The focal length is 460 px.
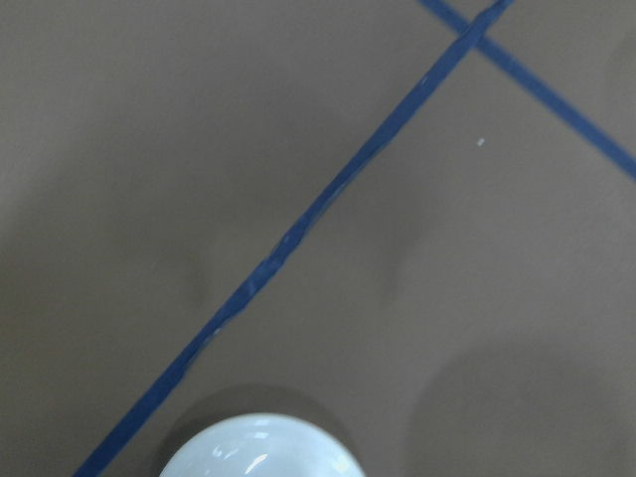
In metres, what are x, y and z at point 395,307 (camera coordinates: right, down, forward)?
(0.039, 0.033, 0.233)

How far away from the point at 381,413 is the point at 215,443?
82mm

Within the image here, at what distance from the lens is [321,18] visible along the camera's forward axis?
9.49 inches

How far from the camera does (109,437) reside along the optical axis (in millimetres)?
224

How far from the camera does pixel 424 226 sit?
0.236 meters

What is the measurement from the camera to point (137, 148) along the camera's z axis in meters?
0.233

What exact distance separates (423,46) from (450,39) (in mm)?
15

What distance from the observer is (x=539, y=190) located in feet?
0.785

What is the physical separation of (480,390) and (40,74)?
0.274 metres

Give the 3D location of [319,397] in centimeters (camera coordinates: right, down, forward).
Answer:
(0.0, 7.7, 22.9)

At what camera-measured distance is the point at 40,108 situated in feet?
0.763

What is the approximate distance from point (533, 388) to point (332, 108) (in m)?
0.175

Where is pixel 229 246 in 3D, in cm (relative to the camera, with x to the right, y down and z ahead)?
(-4.5, 0.3, 23.1)

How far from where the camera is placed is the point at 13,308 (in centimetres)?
22.6

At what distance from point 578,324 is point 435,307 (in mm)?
75

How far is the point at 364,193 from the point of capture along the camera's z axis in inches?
9.28

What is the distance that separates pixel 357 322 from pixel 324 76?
12.7cm

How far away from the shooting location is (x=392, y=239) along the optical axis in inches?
9.24
